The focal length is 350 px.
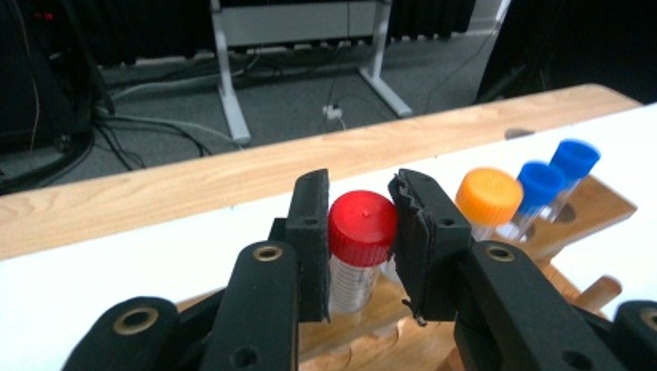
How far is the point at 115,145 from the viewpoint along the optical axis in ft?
4.34

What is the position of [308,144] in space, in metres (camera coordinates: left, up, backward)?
(0.022, 0.045, -0.381)

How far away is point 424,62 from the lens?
205.9 centimetres

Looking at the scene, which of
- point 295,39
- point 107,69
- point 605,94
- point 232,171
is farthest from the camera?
point 107,69

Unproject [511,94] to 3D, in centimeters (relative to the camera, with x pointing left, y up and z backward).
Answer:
(-75.6, 37.6, -142.6)

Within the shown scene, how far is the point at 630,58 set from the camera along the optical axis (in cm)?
101.4

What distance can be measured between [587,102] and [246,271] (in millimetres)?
597

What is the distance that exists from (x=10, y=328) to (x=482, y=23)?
295.0 centimetres

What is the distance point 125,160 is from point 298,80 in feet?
3.04

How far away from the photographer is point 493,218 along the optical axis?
0.12m

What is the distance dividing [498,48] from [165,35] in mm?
1577

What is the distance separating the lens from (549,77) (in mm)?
1342

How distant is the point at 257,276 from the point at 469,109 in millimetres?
459

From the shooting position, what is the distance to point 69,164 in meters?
1.23

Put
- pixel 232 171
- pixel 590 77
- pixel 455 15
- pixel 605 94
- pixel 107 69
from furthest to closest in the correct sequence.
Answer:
pixel 455 15 > pixel 107 69 > pixel 590 77 > pixel 605 94 > pixel 232 171

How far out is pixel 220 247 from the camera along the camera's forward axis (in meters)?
0.25

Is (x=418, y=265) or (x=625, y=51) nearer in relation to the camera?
(x=418, y=265)

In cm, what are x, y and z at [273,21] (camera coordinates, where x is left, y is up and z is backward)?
(23.6, 70.4, -148.7)

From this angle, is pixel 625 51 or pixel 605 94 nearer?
pixel 605 94

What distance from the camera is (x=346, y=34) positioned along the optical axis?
165.5 centimetres

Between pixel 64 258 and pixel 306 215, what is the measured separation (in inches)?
9.50

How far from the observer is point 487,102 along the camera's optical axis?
1.45m

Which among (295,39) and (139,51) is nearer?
(295,39)
